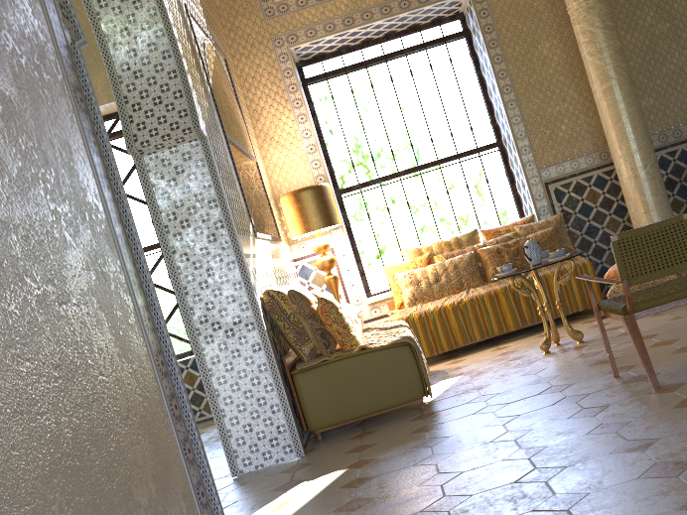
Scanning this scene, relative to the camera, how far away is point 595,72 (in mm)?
12210

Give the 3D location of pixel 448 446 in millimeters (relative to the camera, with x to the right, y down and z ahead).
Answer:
(817, 1471, 6803)

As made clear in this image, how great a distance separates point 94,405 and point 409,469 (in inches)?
135

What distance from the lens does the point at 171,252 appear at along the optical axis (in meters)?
8.19

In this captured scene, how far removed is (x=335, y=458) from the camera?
7.63 metres

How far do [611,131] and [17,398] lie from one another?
35.3 feet

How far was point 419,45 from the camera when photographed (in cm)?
1407

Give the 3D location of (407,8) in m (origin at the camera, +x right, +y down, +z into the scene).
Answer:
(0.96, -3.71, 13.12)

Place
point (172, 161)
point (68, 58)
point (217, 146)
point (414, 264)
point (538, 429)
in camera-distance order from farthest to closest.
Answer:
point (414, 264) → point (217, 146) → point (172, 161) → point (538, 429) → point (68, 58)

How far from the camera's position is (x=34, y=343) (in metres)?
3.11

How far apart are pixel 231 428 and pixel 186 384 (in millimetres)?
5241

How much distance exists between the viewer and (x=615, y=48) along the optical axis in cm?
1210

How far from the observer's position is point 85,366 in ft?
11.6

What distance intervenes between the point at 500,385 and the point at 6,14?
6.11 metres

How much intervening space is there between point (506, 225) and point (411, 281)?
176cm

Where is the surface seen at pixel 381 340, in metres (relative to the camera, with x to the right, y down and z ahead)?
(0.39, 0.84, 8.83)

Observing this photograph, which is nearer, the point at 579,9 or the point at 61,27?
the point at 61,27

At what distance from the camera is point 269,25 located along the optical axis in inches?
520

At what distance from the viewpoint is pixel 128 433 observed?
3.77 metres

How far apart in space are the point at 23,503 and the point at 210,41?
30.2 ft

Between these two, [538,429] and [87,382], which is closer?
[87,382]

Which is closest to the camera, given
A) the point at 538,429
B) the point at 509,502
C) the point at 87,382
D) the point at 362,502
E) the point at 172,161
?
the point at 87,382

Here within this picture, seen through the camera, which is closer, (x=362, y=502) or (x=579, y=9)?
(x=362, y=502)
